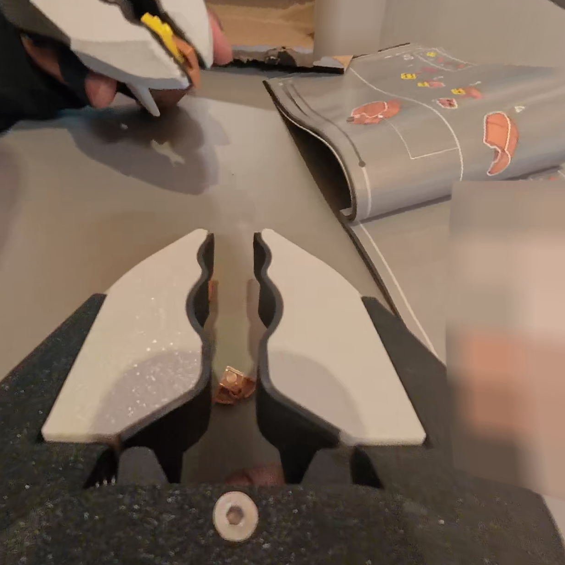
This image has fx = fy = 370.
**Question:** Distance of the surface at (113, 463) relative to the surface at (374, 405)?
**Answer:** 4.7 cm

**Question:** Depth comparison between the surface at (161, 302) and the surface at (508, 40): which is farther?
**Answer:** the surface at (508, 40)

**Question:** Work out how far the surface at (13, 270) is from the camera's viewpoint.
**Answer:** 19.7 cm

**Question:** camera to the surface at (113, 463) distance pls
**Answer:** 6.2 cm

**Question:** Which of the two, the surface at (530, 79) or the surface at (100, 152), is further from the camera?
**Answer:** the surface at (100, 152)

